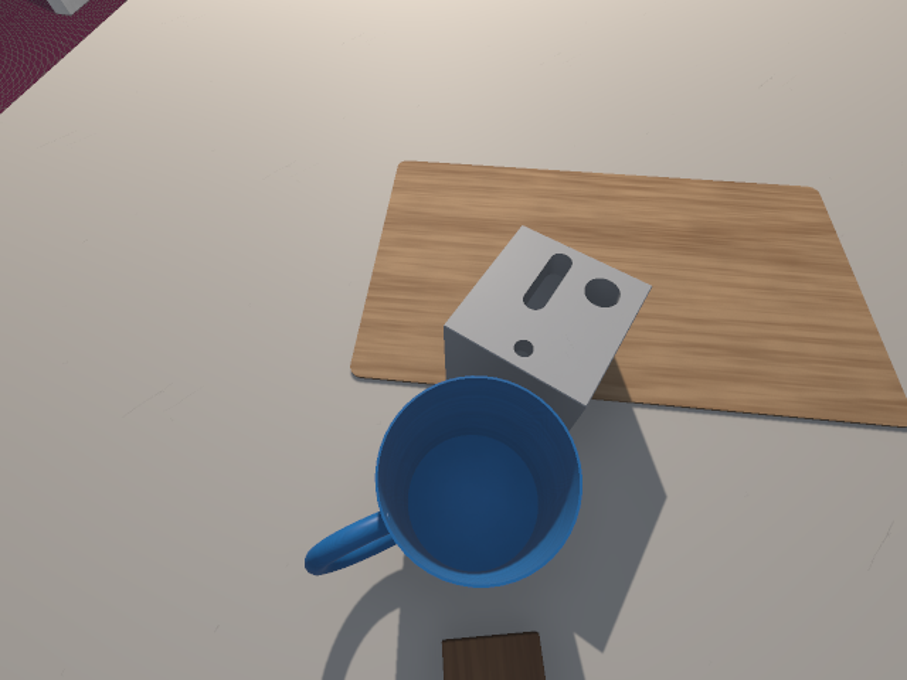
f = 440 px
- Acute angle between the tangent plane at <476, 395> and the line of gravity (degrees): 4 degrees
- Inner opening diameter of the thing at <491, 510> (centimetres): 8.2 centimeters
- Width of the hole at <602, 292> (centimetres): 1.8 centimeters
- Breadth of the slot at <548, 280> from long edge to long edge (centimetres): 1.2 centimeters
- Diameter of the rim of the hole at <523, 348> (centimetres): 1.0 centimeters
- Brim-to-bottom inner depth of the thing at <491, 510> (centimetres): 6.8 centimeters
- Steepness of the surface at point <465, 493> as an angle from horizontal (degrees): 0 degrees
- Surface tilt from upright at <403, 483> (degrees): 8 degrees
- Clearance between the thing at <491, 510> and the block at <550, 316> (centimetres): 0.8 centimeters
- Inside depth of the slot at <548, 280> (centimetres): 1.8 centimeters
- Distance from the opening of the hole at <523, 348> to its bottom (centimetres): 1.2 centimeters
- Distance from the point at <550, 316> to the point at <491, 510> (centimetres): 10.8 centimeters
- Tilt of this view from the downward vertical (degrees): 29 degrees
